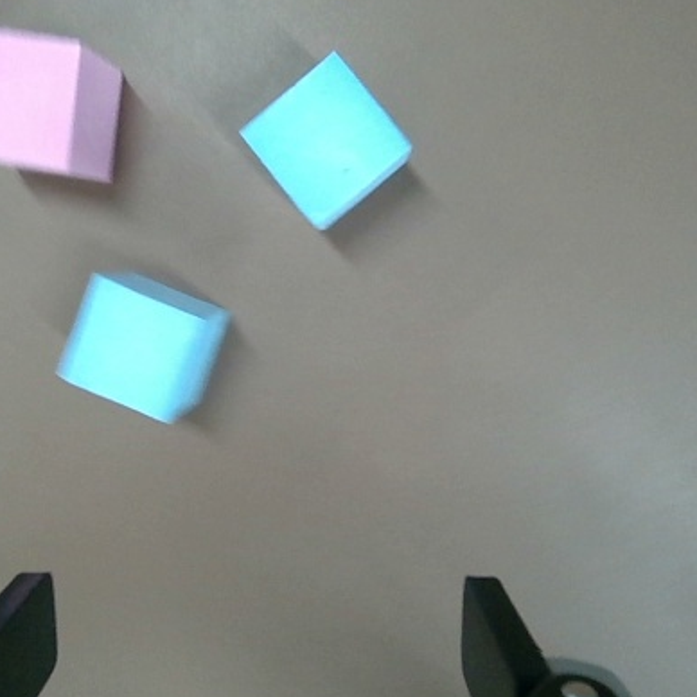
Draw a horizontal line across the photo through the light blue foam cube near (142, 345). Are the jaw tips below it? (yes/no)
yes

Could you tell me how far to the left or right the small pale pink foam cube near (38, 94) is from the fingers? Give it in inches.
left 5 inches

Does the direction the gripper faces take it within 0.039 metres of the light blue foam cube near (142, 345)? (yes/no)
no

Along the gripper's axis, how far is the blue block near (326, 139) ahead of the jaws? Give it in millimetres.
about 187 millimetres

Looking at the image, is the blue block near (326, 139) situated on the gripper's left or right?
right

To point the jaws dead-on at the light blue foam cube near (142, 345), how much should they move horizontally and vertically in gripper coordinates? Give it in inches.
left 3 inches, then up 2 inches

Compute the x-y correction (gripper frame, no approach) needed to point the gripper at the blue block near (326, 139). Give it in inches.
right 1 inch, then up 6 inches

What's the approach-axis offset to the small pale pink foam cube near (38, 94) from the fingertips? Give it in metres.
about 0.20 metres

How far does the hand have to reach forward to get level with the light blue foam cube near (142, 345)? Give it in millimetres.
about 201 millimetres

